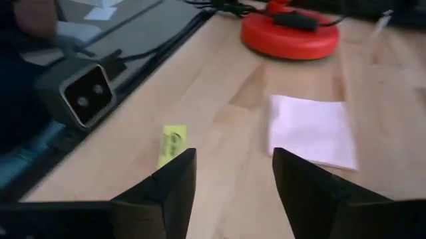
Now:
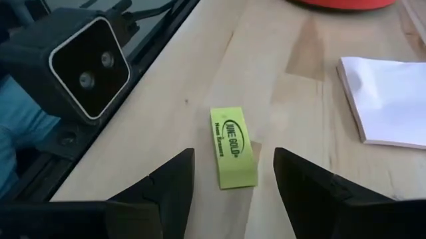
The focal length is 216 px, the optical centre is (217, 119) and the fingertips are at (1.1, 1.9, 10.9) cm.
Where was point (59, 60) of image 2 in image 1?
[67, 89]
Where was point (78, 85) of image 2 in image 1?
[77, 104]
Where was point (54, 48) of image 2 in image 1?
[66, 82]
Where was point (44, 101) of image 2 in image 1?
[56, 114]
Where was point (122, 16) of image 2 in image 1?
[115, 60]
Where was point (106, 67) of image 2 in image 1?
[97, 93]
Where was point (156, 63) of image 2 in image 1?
[136, 92]
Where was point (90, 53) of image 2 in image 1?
[87, 85]
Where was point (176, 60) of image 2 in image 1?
[151, 90]
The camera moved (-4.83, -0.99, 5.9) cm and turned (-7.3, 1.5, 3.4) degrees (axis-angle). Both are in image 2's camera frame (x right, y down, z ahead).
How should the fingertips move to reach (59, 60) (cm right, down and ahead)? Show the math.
Same point in image 1: (67, 89)
Lens distortion: small
Corrected for the turn = (67, 89) rotated by (7.3, -1.5, -3.4) degrees = (52, 69)
Shift in y = 69 - 60 = 9 px, too small to triangulate
Estimated depth ≈ 9.3 cm
Right of the camera = (x - centre x) · depth / focal length = (59 - 217) · 9.3 / 216 = -6.8 cm
Down from the camera = (y - centre y) · depth / focal length = (60 - 119) · 9.3 / 216 = -2.5 cm
From the fingertips = (right, down, depth) - fingertips = (-6.8, -2.5, 9.3) - (1.1, 1.9, 10.9) = (-7.9, -4.4, -1.6) cm
Between the fingers? no
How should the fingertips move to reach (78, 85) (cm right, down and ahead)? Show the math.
Same point in image 1: (77, 104)
Lens distortion: small
Corrected for the turn = (77, 104) rotated by (7.3, -1.5, -3.4) degrees = (65, 84)
Shift in x = 65 - 78 = -13 px
Pixels from centre = 65 - 217 = -152 px
Depth = (focal length · move right - pixels from centre · move ahead) / shift = (216 · (-4.83) - (-152) · 5.9) / (-13) = (-1043.28 - (-896.8)) / (-13) = -146.48 / (-13) = 11.3 cm
Right of the camera = (x - centre x) · depth / focal length = (78 - 217) · 11.3 / 216 = -7.3 cm
Down from the camera = (y - centre y) · depth / focal length = (85 - 119) · 11.3 / 216 = -1.8 cm
From the fingertips = (right, down, depth) - fingertips = (-7.3, -1.8, 11.3) - (1.1, 1.9, 10.9) = (-8.4, -3.7, 0.4) cm
Between the fingers? no
